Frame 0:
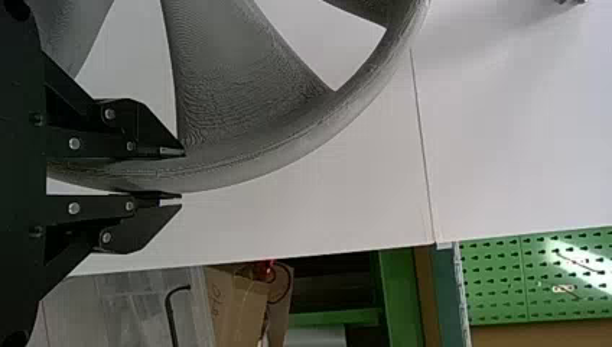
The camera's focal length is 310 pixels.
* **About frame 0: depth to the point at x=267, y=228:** 44.1 cm
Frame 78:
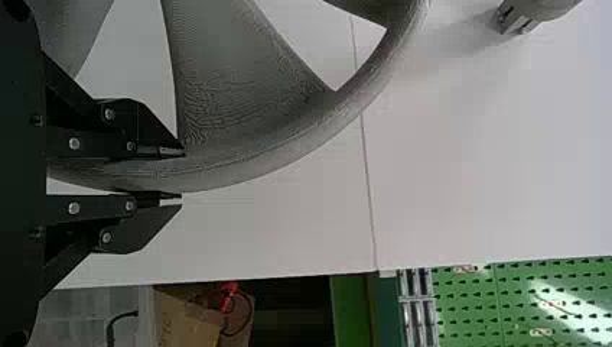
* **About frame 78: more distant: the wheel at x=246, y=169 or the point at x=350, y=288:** The point at x=350, y=288
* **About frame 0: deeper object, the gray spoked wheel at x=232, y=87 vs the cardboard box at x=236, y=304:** The cardboard box
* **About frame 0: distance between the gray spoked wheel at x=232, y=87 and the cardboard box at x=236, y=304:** 76.4 cm
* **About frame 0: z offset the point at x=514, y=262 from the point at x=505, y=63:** 81.2 cm
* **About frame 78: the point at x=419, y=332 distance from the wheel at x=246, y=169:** 113.8 cm
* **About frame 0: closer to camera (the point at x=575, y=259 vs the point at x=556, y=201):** The point at x=556, y=201
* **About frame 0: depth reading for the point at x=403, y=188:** 41.3 cm
